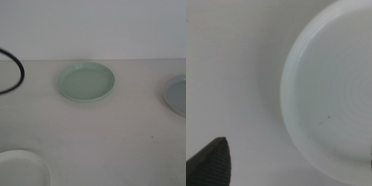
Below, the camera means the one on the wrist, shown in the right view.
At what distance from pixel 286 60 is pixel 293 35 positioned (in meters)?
0.02

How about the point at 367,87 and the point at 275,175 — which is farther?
the point at 275,175

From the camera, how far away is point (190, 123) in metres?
0.24

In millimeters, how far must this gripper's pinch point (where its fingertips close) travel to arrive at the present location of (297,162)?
128

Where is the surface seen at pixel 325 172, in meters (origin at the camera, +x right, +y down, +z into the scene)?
(0.044, 0.075, 0.219)

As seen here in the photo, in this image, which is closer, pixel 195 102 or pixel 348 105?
pixel 348 105

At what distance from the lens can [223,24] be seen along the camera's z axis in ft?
0.73

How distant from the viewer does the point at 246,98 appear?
9.18 inches

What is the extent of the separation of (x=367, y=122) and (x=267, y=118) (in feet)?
0.32

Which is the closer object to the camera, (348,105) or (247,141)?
(348,105)

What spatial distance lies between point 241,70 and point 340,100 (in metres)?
0.10

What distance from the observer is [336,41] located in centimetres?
21.0

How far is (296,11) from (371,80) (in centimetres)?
9.5

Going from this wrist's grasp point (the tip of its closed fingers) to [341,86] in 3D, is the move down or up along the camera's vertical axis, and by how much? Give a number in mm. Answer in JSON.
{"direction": "up", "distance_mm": 35}

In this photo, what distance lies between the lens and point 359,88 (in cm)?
21.3

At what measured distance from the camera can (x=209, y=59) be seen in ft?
0.75

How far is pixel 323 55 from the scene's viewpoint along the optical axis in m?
0.21

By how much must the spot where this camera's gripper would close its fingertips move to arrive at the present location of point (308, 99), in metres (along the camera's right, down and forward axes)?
(0.015, -0.023, 0.102)

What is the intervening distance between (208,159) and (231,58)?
0.15 meters

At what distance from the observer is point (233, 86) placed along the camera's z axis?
0.761ft

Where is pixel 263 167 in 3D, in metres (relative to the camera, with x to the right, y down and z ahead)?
(-0.015, 0.076, 0.242)

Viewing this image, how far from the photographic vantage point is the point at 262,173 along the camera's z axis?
243 millimetres

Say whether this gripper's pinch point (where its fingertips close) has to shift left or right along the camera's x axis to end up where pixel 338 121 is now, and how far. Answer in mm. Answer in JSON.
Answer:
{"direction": "right", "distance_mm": 43}

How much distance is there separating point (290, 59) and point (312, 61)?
2.0cm

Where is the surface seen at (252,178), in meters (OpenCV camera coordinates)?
(-0.027, 0.088, 0.244)
